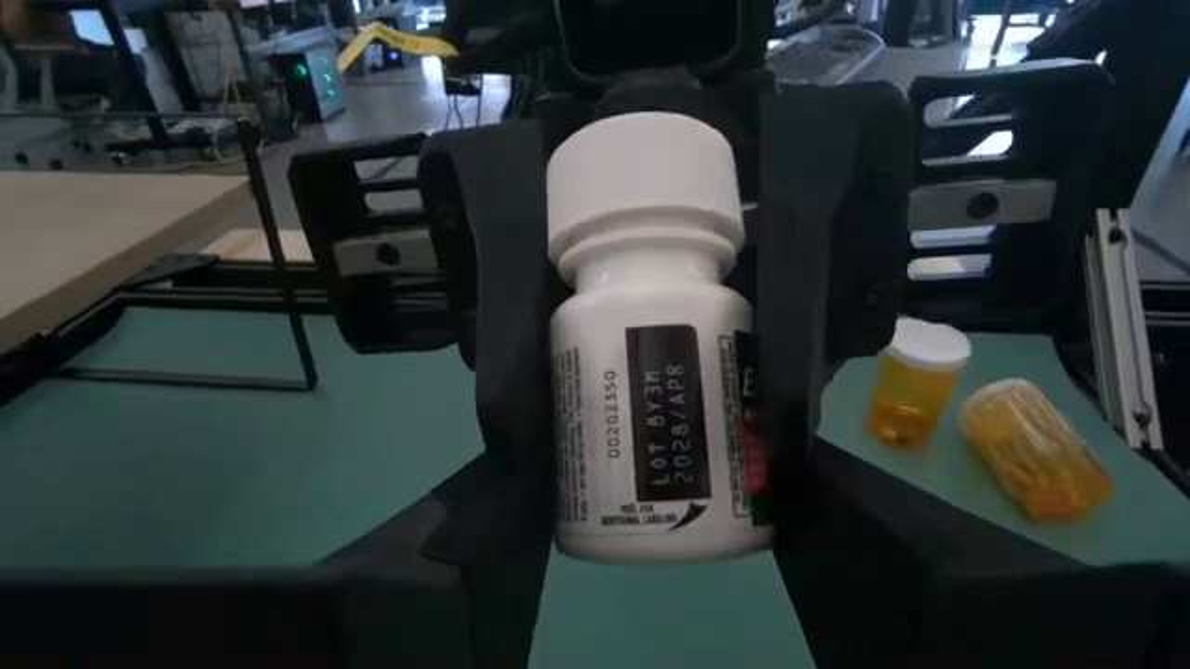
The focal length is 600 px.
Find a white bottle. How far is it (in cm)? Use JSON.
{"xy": [662, 474], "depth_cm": 8.5}
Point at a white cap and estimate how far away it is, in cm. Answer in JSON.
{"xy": [646, 160], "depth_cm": 9.3}
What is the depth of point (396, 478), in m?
0.343
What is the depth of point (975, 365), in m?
0.409
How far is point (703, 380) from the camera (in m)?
0.087
